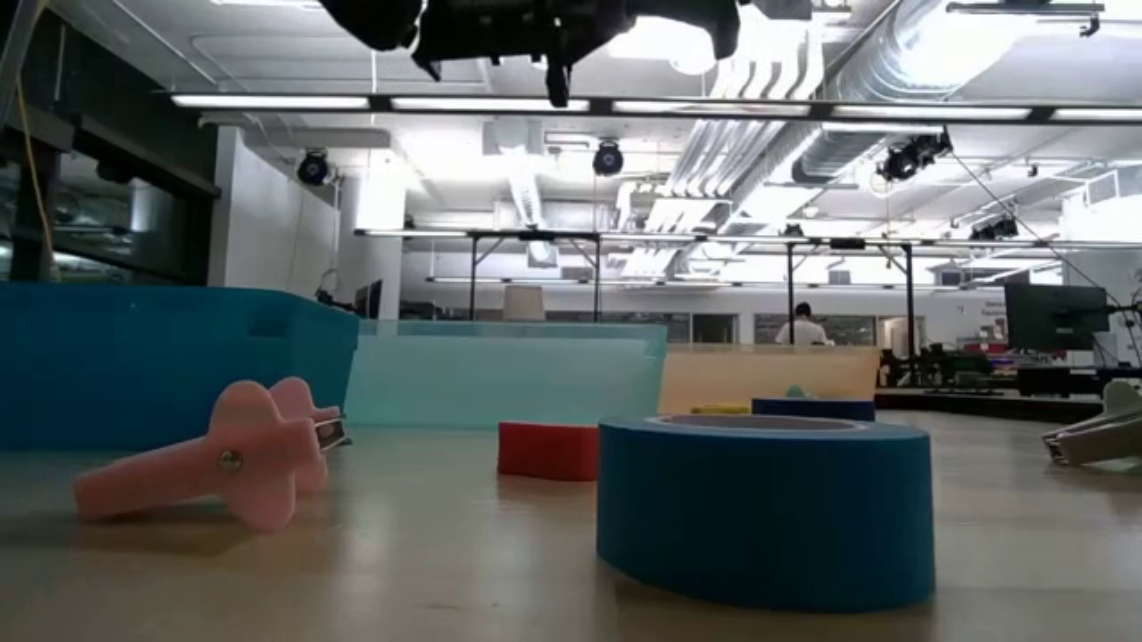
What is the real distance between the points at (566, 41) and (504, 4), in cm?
6.9
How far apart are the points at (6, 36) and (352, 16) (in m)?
0.25
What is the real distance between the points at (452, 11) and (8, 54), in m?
0.34
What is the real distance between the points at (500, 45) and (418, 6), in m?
0.08
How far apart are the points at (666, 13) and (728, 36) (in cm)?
6.8
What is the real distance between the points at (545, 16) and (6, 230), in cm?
46.7
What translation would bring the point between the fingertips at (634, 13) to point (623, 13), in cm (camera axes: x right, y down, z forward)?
-1.1, 0.4, -0.8
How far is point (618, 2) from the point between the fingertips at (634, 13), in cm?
1.9
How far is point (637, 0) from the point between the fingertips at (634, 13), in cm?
2.2
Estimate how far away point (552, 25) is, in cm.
58.2
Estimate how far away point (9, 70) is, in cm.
41.2
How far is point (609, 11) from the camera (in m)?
0.55
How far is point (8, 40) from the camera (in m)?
0.40
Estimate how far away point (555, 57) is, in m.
0.59
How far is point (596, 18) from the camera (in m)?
0.56
